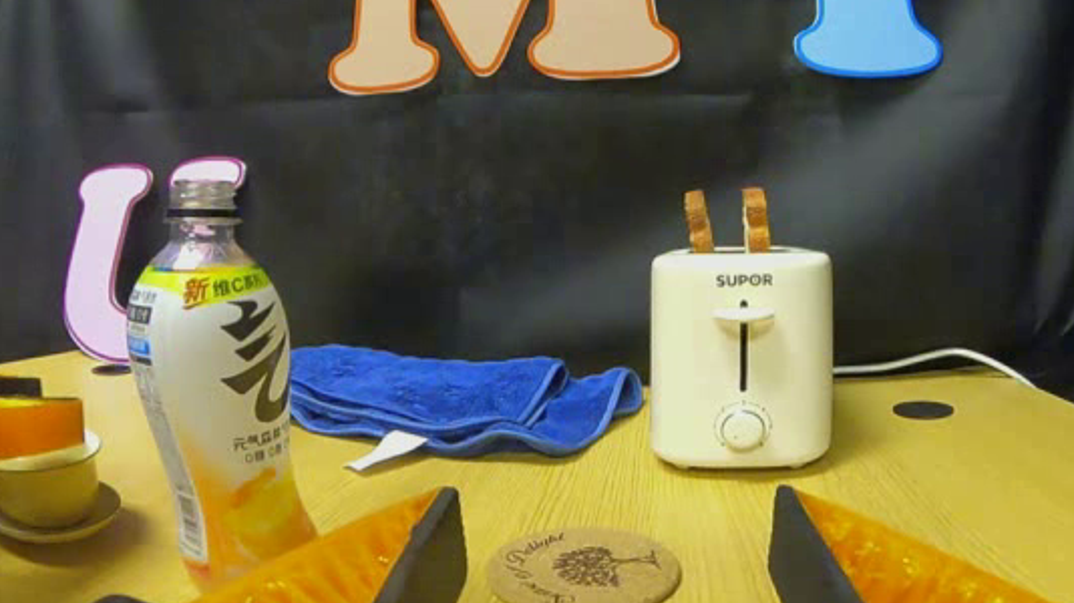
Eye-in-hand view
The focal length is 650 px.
Would the white toaster make it through a 67 millimetres-wide passage?
no
Any idea how far the white toaster at (741, 304) is from the blue towel at (365, 394)? In mm, please. Just the number.
395
